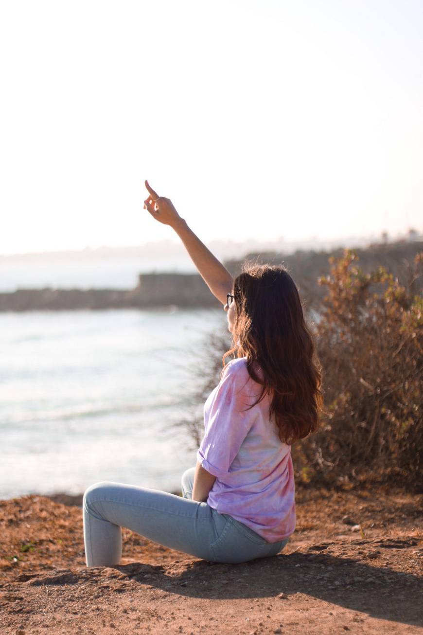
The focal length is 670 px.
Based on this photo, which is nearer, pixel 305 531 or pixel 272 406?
pixel 272 406

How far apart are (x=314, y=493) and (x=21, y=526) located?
242 centimetres

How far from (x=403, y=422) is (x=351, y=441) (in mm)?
673

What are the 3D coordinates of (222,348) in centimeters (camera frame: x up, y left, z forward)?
(-32, -11, 694)

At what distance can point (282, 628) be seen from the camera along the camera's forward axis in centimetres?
241

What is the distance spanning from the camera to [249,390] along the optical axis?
272cm

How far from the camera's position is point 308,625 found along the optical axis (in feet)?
7.93

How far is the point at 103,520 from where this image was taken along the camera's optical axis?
3.10 meters

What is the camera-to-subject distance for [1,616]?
8.98 feet

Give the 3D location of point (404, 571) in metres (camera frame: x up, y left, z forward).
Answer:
(-1.10, -0.84, 2.93)

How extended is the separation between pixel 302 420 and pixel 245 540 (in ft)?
1.96

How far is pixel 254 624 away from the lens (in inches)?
97.0

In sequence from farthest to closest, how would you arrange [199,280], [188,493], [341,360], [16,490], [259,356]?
[199,280], [16,490], [341,360], [188,493], [259,356]

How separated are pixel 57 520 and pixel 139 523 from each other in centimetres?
280

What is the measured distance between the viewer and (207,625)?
8.11ft

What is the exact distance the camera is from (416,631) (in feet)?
7.67

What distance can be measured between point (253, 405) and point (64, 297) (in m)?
63.2

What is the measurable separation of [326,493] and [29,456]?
8663 mm

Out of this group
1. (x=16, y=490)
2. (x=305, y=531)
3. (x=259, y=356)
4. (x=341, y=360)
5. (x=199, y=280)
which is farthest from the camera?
(x=199, y=280)

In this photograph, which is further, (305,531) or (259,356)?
(305,531)

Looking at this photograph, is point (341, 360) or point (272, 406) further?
point (341, 360)

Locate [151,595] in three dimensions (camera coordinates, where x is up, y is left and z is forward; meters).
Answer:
(-1.17, 0.25, 2.85)

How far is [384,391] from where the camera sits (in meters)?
5.59
